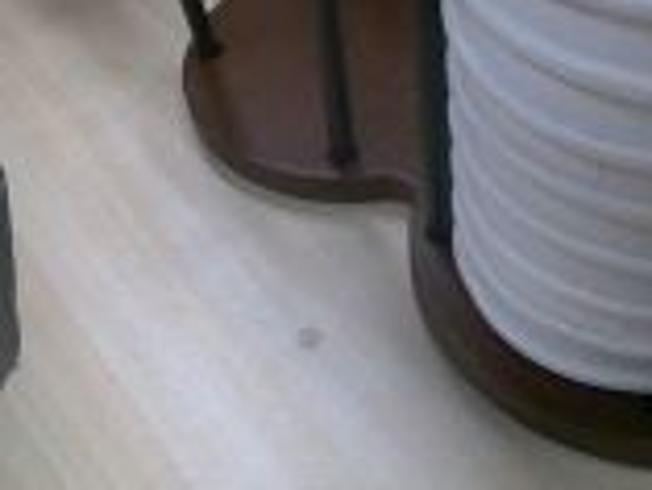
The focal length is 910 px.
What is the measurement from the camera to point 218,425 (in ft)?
0.689

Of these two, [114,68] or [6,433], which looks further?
[114,68]

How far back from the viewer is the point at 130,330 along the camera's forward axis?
229 millimetres

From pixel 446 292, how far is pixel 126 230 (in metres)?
0.093

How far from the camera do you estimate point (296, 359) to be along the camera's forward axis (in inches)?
8.60

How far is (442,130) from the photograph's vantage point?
195mm

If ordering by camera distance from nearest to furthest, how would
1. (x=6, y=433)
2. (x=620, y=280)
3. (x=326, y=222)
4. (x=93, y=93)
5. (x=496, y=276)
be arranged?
1. (x=620, y=280)
2. (x=496, y=276)
3. (x=6, y=433)
4. (x=326, y=222)
5. (x=93, y=93)

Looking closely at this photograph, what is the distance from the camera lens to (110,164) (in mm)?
269

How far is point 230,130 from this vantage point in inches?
10.05

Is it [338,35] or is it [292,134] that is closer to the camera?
[338,35]

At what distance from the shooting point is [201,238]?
0.246m

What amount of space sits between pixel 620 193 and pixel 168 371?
11.9 cm

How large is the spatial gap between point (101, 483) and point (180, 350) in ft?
0.119

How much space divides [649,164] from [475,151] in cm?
4.3

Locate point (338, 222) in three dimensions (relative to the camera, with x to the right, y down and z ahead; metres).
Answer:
(0.003, -0.007, 0.244)

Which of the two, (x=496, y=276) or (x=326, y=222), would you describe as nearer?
(x=496, y=276)

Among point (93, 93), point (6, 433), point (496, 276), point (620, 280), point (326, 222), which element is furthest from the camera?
point (93, 93)

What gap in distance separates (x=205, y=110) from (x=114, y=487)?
111 millimetres

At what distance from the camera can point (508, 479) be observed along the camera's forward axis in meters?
0.195

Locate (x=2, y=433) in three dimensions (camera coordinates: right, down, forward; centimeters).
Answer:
(-7.7, 4.4, 21.5)

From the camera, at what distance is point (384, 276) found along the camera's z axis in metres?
0.231

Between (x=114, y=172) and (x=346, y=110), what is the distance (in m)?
0.080

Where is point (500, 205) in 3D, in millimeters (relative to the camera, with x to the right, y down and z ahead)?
(33, -8, 174)
